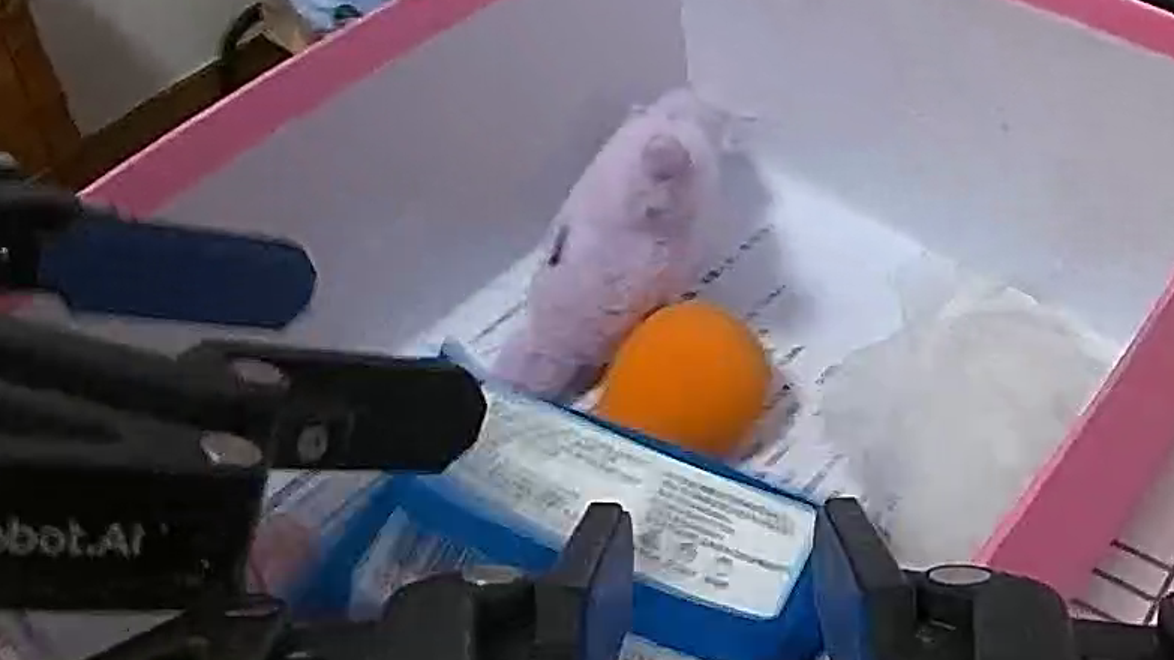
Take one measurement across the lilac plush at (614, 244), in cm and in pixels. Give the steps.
True size ≈ 3.8 cm
Edges: (559, 220), (688, 277)
Size in pixels = √((688 − 559)² + (277 − 220)²) = 141 px
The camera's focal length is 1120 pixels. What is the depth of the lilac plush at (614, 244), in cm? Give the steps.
Depth = focal length × true size / size in pixels = 1120 × 3.8 / 141 = 30.2 cm
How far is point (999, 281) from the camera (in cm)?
33.5
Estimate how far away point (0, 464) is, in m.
0.093
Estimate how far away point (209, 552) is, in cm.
11.3
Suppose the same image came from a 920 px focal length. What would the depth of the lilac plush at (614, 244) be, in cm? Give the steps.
Depth = focal length × true size / size in pixels = 920 × 3.8 / 141 = 24.8 cm
